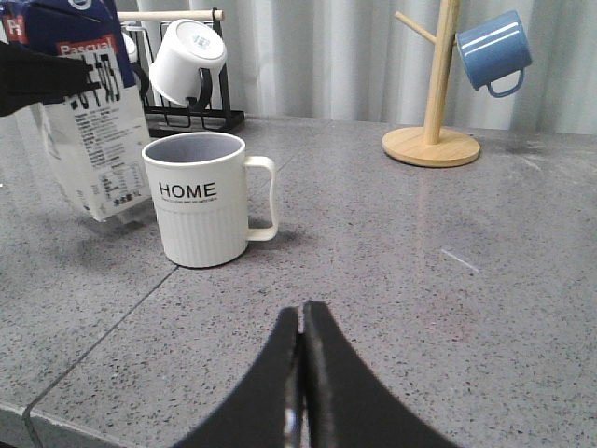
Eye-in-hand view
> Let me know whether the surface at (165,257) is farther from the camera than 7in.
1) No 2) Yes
2
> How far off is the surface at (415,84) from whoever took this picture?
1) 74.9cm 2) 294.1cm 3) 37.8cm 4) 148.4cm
1
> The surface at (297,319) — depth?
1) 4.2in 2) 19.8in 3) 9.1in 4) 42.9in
1
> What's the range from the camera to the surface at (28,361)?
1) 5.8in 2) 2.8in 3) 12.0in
3
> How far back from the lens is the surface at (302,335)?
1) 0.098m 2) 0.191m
1
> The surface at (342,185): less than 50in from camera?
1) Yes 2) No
1
